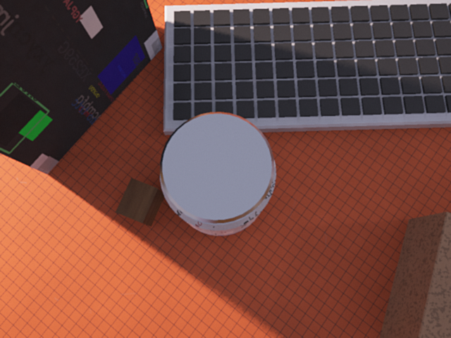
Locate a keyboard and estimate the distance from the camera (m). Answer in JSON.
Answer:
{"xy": [311, 64], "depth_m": 0.340}

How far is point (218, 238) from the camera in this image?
1.054 ft

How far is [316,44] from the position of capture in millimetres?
345

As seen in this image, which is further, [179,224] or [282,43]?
[282,43]

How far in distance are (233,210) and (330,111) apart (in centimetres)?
15.3

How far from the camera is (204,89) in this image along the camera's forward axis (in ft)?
1.100

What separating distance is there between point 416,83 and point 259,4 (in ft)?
0.540

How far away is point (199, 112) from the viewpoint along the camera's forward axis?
33.0 cm

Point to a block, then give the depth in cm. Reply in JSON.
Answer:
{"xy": [140, 202], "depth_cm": 29.5}

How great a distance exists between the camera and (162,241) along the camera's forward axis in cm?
32.1

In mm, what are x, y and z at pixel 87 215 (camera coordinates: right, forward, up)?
(-123, 327, -41)

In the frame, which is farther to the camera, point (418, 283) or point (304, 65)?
point (304, 65)

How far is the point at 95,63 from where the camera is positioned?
292mm

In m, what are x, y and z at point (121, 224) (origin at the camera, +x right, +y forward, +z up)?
(-0.092, 0.325, -0.049)

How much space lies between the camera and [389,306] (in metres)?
0.303

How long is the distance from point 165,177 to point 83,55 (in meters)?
0.118

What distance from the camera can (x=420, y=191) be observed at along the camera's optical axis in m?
0.329

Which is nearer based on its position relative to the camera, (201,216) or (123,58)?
(201,216)

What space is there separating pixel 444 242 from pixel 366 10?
0.225 meters
